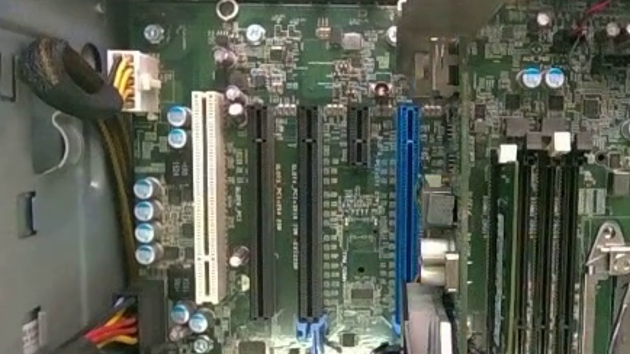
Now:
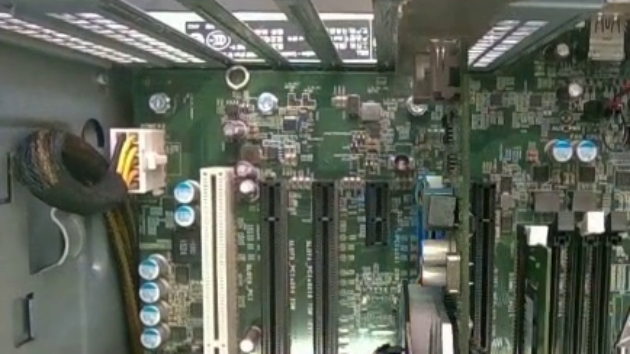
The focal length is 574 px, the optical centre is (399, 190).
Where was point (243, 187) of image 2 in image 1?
[232, 110]
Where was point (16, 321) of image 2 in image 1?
[20, 215]
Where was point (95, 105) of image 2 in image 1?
[93, 30]
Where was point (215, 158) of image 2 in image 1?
[206, 87]
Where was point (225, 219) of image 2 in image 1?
[215, 139]
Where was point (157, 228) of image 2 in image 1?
[151, 152]
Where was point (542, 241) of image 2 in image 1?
[511, 158]
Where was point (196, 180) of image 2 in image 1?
[188, 106]
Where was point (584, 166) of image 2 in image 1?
[553, 94]
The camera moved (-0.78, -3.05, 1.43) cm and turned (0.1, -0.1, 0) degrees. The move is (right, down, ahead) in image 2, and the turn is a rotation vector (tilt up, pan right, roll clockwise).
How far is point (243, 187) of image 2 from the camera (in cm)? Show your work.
Same point in image 1: (232, 110)
Lens distortion: small
Without the rotation = (232, 110) rotated by (-0.1, 0.1, 0) degrees = (233, 111)
Disparity in y = 111 - 187 = -76 px
Pixels from centre = 111 - 190 = -79 px
Depth = (focal length × move down - pixels from centre × move ahead) / disparity = (574 × (-3.05) - (-79) × 1.43) / (-76) = (-1750.7 - (-112.97)) / (-76) = -1637.73 / (-76) = 21.5 cm
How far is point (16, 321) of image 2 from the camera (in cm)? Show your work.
Same point in image 1: (20, 215)
Lens distortion: small
Without the rotation = (20, 215) rotated by (-0.1, 0.1, 0) degrees = (21, 216)
Disparity in y = 216 - 321 = -105 px
Pixels from centre = 216 - 190 = 26 px
Depth = (focal length × move down - pixels from centre × move ahead) / disparity = (574 × (-3.05) - 26 × 1.43) / (-105) = (-1750.7 - 37.18) / (-105) = -1787.88 / (-105) = 17.0 cm
